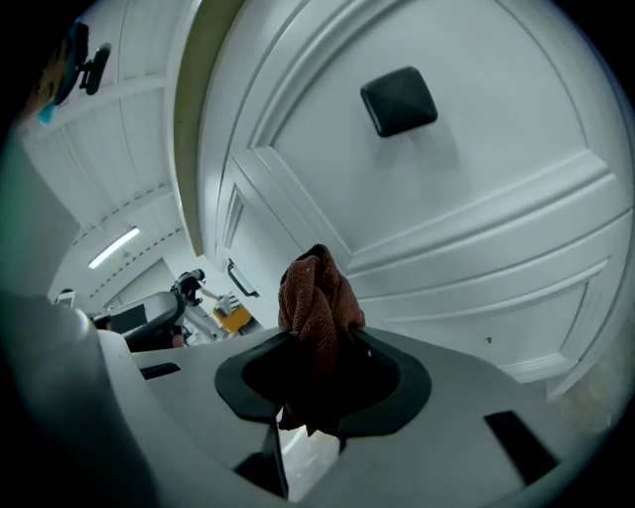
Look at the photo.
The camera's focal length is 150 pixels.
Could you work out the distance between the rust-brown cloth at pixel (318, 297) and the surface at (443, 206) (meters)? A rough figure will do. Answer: 0.09 m
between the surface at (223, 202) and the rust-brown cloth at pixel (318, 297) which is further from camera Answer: the surface at (223, 202)
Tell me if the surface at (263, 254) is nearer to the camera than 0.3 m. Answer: yes
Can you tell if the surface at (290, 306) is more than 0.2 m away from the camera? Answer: no
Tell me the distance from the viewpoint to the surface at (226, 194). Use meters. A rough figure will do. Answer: 0.19 m
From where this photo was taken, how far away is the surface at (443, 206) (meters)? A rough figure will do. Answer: 0.07 m
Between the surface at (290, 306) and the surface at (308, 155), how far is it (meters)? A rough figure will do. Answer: 0.11 m
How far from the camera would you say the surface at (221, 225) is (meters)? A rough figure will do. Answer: 0.26 m
